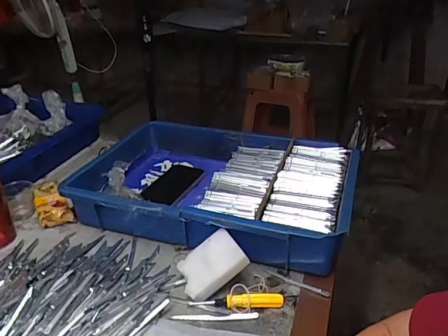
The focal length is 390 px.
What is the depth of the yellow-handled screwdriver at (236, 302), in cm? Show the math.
Opposite edges: (189, 302), (284, 300)
Physical size parallel to the image plane ~ 11.8 cm
Size in pixels = sqrt((284 - 189)**2 + (302 - 300)**2) = 95 px
Depth = focal length * physical size / size in pixels = 390 * 11.8 / 95 = 48.4 cm
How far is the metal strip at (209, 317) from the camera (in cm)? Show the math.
Opposite edges: (171, 319), (259, 315)
Physical size parallel to the image plane ~ 10.7 cm
Size in pixels = sqrt((259 - 171)**2 + (319 - 315)**2) = 88 px
Depth = focal length * physical size / size in pixels = 390 * 10.7 / 88 = 47.4 cm
